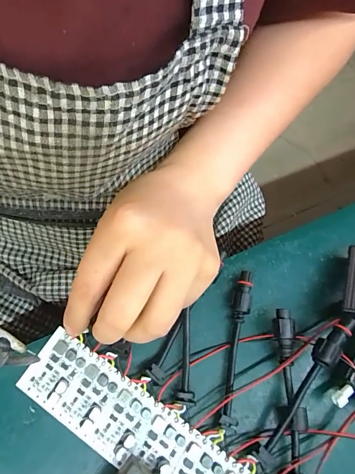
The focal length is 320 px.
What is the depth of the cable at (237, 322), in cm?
20.3
